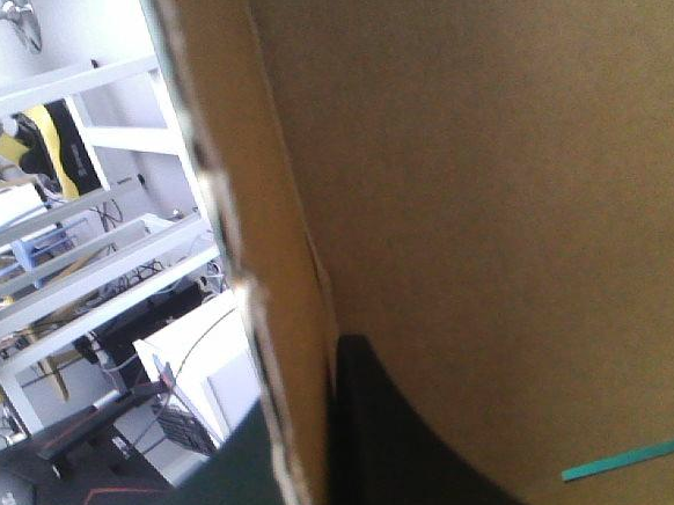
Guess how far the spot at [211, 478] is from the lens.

7.0 cm

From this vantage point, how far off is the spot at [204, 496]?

6.6 cm

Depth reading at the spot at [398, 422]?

8.5 cm

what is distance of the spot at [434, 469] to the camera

7.3 cm

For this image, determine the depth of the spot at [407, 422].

8.5 cm

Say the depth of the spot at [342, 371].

10.2 cm

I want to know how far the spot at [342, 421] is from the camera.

10.2 cm

